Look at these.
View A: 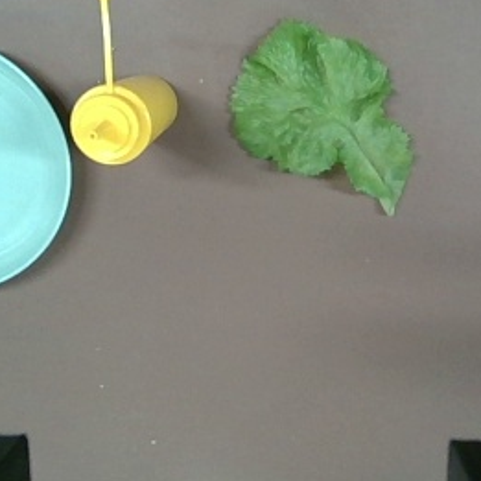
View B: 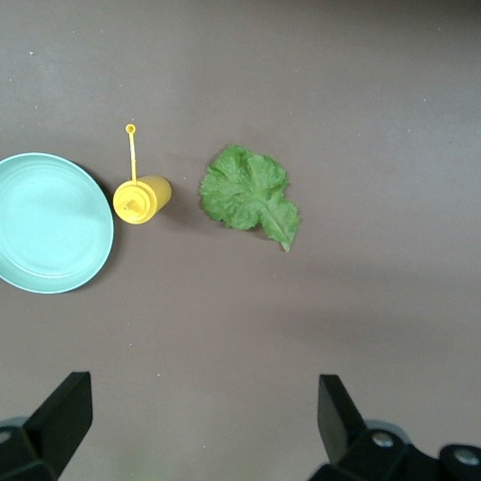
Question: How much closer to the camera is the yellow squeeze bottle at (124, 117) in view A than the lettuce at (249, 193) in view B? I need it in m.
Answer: 0.131 m

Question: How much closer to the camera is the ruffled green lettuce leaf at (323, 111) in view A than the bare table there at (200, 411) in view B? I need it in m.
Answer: 0.092 m

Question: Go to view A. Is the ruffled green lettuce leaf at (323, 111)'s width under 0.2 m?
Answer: yep

